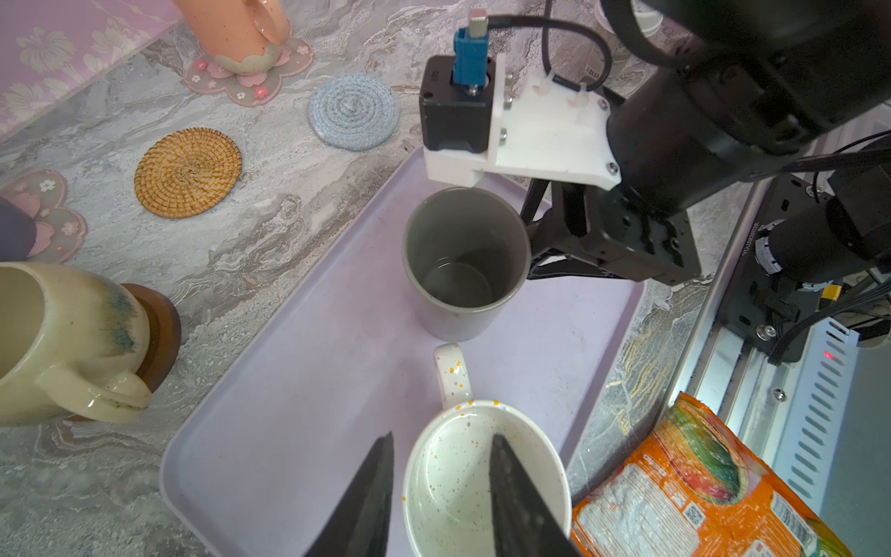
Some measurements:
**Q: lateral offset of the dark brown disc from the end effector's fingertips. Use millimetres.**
Left by 250 millimeters.

